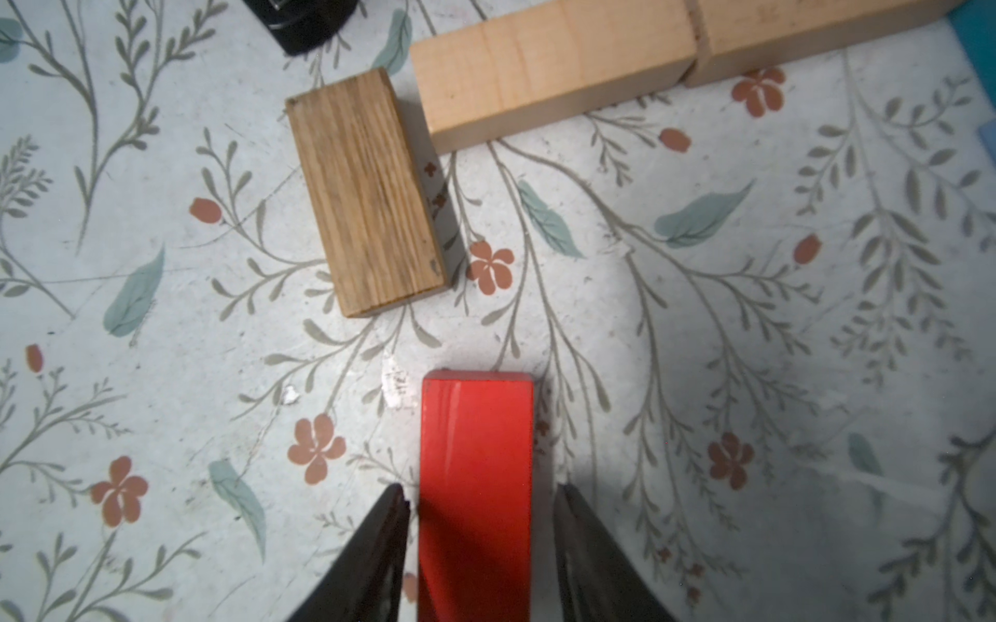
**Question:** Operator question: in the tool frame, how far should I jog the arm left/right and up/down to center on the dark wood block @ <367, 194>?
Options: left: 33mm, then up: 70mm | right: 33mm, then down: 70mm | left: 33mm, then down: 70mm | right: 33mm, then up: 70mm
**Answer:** left: 33mm, then up: 70mm

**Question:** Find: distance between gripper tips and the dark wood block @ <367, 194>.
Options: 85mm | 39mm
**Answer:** 85mm

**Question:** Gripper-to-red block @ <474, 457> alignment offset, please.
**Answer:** Left: 3mm, then up: 17mm.

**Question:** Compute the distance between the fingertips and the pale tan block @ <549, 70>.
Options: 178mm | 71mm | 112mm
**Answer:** 112mm

